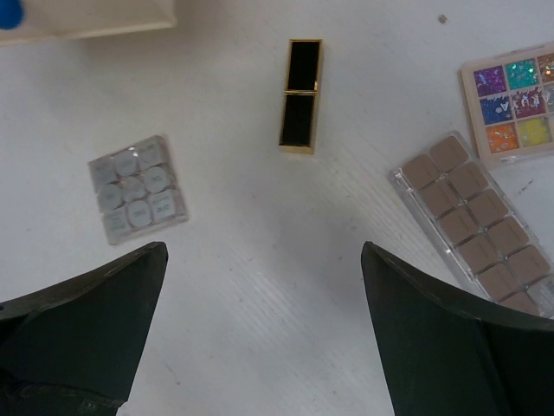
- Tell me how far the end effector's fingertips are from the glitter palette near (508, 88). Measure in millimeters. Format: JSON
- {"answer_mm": 198}
